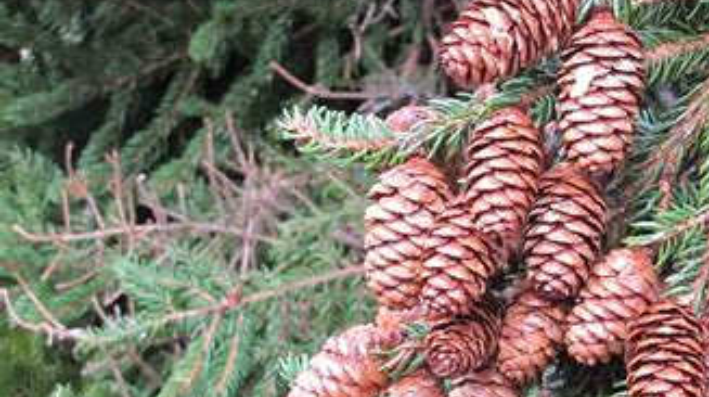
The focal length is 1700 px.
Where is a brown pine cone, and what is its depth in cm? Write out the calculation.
Position in the image: (601, 94)
Edge pixels: (593, 174), (608, 11)
Apparent size = √((608 - 593)² + (174 - 11)²) = 164 px
True size ≈ 4.8 cm
Distance from the camera = focal length · true size / apparent size = 1700 · 4.8 / 164 = 49.8 cm
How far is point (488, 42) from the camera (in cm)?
49.9
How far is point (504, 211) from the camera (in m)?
0.493
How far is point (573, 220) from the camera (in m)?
0.501
